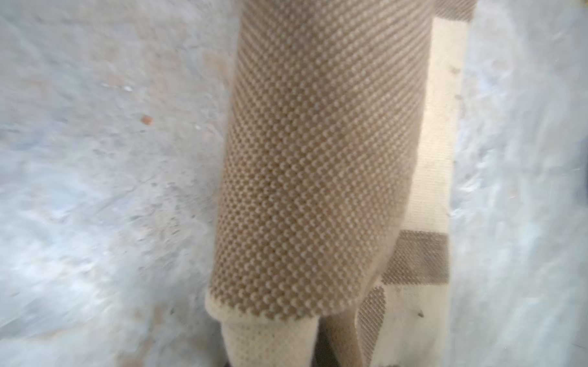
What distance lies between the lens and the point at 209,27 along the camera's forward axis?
0.098m

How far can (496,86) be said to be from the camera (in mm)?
221

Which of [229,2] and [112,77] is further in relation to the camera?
[229,2]

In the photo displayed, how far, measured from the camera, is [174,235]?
0.092m

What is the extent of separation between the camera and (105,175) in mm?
80

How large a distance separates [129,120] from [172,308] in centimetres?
7.6

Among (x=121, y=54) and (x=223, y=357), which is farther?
(x=223, y=357)

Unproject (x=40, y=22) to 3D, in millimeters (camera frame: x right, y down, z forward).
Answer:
(-87, -52, 72)

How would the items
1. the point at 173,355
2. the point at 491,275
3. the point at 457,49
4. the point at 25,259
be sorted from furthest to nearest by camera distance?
the point at 491,275 → the point at 457,49 → the point at 173,355 → the point at 25,259

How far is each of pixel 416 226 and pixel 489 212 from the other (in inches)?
4.50

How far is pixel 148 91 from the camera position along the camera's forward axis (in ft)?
0.285

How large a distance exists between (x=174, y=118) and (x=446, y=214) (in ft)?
0.675

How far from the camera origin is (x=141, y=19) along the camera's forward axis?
0.281 feet

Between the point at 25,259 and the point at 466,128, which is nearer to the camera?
the point at 25,259

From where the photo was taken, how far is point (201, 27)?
0.096m

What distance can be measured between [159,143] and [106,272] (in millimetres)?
52

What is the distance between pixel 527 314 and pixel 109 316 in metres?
0.421

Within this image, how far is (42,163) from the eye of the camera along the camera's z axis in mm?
72

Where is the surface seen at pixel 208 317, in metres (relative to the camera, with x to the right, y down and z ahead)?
(-0.041, 0.059, 0.099)

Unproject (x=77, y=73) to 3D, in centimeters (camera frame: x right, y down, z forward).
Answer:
(-7.9, -3.8, 7.6)

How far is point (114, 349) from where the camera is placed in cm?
8.2

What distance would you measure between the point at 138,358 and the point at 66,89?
0.337ft

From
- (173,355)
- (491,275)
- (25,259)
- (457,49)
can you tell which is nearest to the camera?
(25,259)
